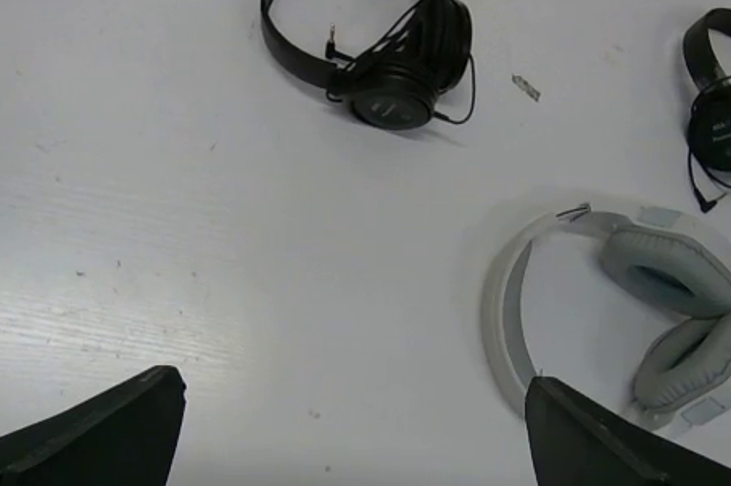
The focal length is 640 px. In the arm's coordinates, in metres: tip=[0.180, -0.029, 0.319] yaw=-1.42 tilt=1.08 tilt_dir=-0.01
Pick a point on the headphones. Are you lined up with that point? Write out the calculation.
Headphones: at (393, 86)
Where the gripper would land, going straight down: (239, 410)
Gap right in the image: about 0.093 m
Gap up in the image: about 0.232 m
Image right, in the arm's axes = (cos(yaw), sin(yaw)) = (cos(-1.42), sin(-1.42)) = (0.150, -0.989)
Image up, in the arm's axes = (-sin(yaw), cos(yaw)) = (0.989, 0.150)
Move = gap right * image right + gap up * image up = 0.093 * (0.150, -0.989) + 0.232 * (0.989, 0.150) = (0.243, -0.057) m
Goal = tip + move = (0.180, -0.029) + (0.243, -0.057) = (0.423, -0.086) m
Length of the move = sqrt(0.243^2 + (-0.057)^2) = 0.250 m
Lined up (within 0.02 m)? 0.250 >= 0.02, so no
